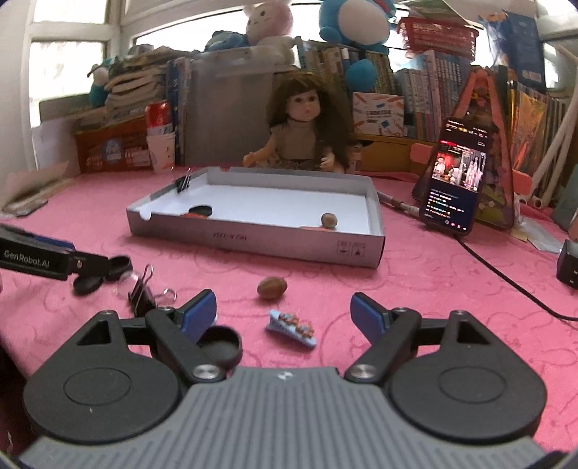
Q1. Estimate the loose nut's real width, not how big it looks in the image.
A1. Maybe 2.2 cm.

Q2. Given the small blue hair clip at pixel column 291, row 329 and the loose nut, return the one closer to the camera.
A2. The small blue hair clip is nearer the lens.

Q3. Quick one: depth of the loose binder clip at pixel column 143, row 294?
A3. About 18.5 cm from the camera.

